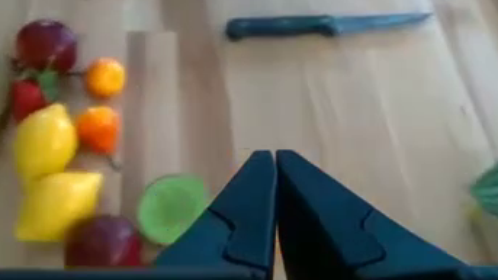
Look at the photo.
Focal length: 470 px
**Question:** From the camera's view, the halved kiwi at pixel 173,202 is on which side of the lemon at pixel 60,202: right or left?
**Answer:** right

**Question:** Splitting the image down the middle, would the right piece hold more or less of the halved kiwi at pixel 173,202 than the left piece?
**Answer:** less

